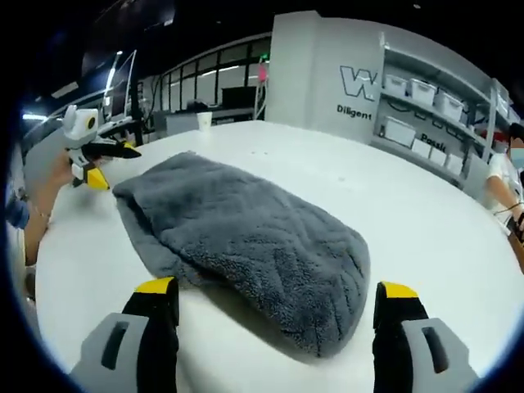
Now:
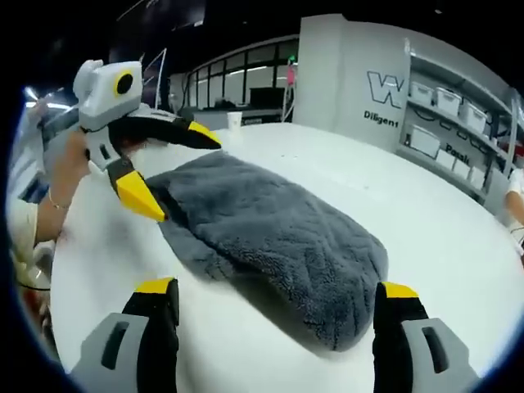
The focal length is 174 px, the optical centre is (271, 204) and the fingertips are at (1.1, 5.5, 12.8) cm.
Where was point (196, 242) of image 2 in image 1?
[162, 250]
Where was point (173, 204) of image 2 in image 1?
[138, 211]
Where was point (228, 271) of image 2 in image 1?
[194, 279]
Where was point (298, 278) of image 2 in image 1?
[267, 283]
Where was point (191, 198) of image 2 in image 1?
[155, 203]
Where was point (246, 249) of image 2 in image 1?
[209, 254]
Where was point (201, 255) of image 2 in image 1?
[167, 262]
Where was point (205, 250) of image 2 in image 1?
[170, 258]
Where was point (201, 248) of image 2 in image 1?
[167, 255]
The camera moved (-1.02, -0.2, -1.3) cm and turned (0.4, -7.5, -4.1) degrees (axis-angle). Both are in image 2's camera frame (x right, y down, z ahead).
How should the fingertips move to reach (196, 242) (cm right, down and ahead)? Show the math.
Match in image 1: (162, 250)
Lens distortion: too large to triangulate
Estimated depth ≈ 16.8 cm
Right of the camera ≈ -7.9 cm
Down from the camera ≈ 4.1 cm
From the fingertips = (right, down, depth) - fingertips = (-7.9, 4.1, 16.8) - (1.1, 5.5, 12.8) = (-9.0, -1.4, 4.0) cm
Between the fingers? no
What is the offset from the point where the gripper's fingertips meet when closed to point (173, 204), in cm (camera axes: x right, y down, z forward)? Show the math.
Match in image 1: (138, 211)
Lens distortion: too large to triangulate
Estimated depth ≈ 21.1 cm
Right of the camera ≈ -13.5 cm
Down from the camera ≈ 0.0 cm
From the fingertips = (right, down, depth) - fingertips = (-13.5, 0.0, 21.1) - (1.1, 5.5, 12.8) = (-14.6, -5.5, 8.3) cm
Between the fingers? no
